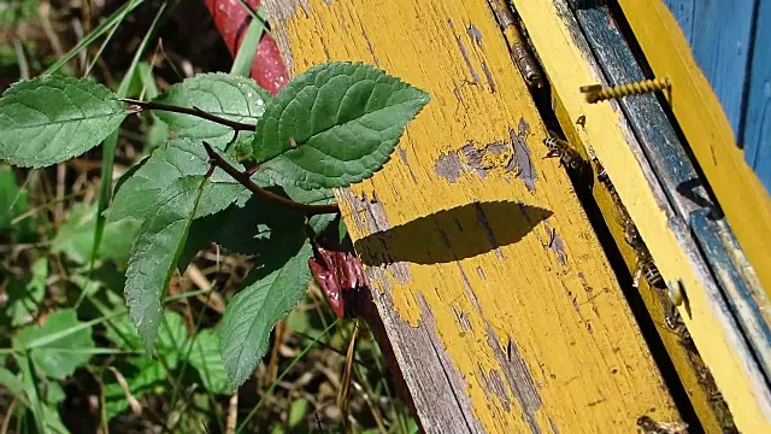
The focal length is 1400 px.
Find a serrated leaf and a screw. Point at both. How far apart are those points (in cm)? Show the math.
Serrated leaf: at (335, 124), depth: about 44.0 cm
Screw: at (624, 89), depth: about 42.5 cm
Difference in the image plane: about 8.9 cm
Depth difference = 44.0 - 42.5 = 1.5 cm
Total distance = sqrt(difference in the image plane^2 + depth difference^2) = sqrt(8.9^2 + 1.5^2) = 9.0 cm
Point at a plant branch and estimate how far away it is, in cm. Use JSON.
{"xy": [189, 112], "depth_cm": 47.5}
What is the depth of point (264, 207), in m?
0.500
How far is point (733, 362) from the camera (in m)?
0.418
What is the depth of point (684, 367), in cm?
44.7
